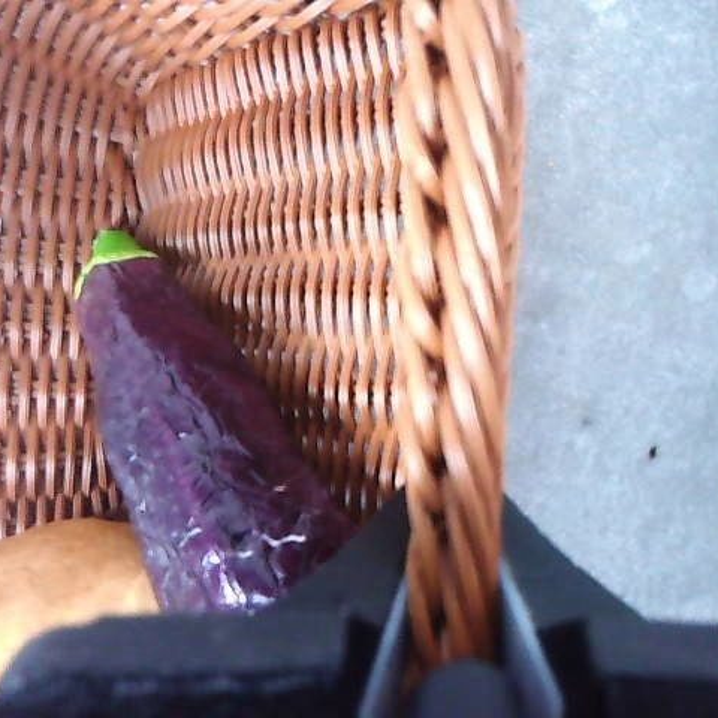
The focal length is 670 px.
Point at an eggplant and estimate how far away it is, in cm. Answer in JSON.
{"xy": [234, 516], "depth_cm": 14.7}
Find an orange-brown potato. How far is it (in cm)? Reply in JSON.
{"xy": [68, 572], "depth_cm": 17.8}
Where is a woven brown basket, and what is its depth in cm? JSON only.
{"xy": [314, 153], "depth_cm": 18.9}
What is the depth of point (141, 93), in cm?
23.3
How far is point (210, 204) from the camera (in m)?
0.212
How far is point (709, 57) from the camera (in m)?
0.238
